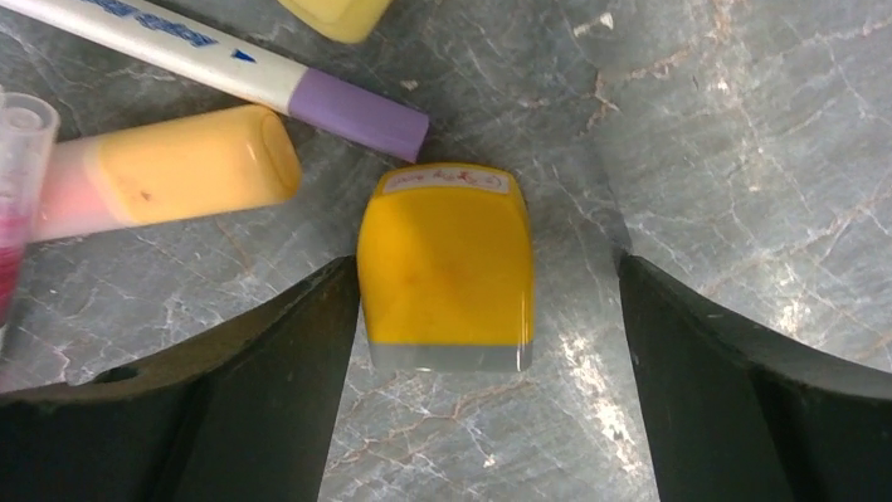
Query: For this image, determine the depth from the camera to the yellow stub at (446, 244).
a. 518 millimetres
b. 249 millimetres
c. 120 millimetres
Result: c
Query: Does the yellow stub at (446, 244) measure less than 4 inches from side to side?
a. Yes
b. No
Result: a
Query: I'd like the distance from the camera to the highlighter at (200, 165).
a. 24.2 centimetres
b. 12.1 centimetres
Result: b
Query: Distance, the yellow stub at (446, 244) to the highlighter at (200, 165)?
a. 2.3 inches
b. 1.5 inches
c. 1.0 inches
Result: a
